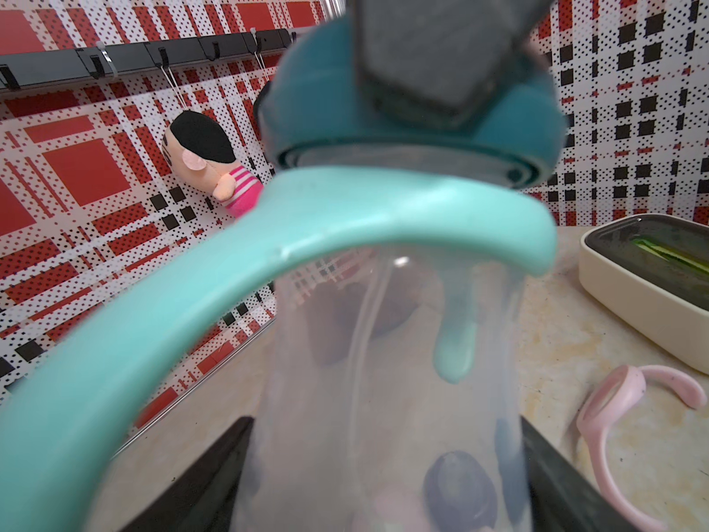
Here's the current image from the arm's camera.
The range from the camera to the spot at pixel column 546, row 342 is 0.34 meters.
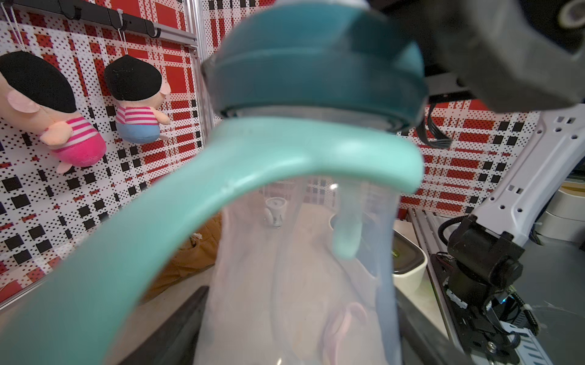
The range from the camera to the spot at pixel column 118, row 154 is 0.53 meters.
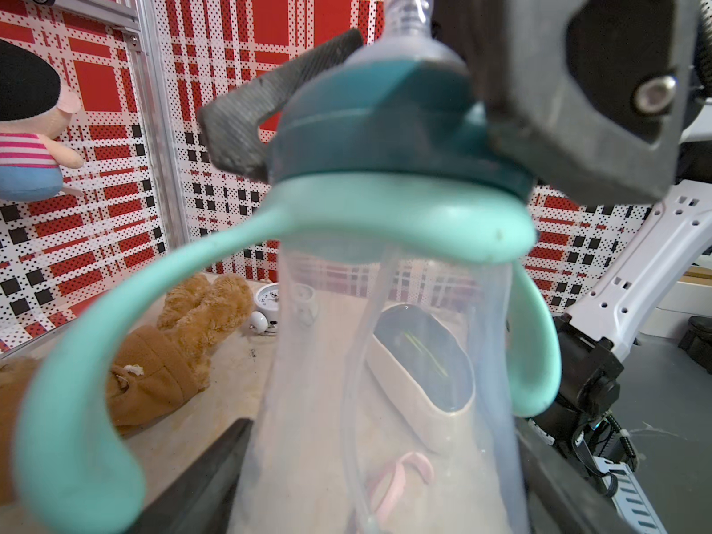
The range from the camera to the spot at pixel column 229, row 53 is 0.59 meters.
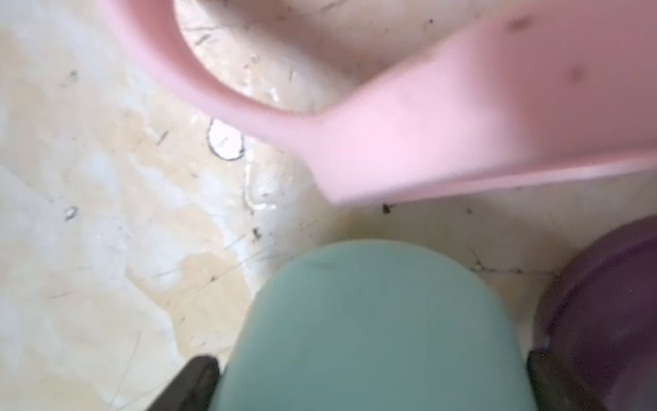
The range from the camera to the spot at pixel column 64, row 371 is 0.14 meters.
